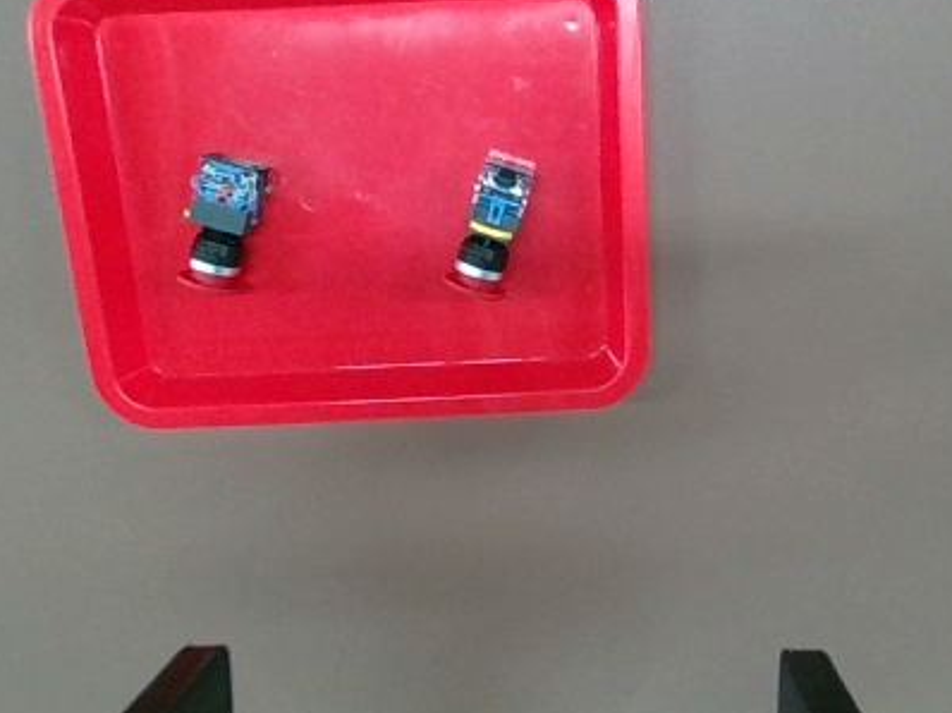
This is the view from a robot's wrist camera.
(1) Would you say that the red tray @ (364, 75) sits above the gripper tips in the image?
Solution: Yes.
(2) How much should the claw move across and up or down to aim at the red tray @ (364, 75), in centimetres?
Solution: Left: 10.7 centimetres, up: 16.9 centimetres.
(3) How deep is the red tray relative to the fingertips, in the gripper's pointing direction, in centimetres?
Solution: Approximately 38.4 centimetres.
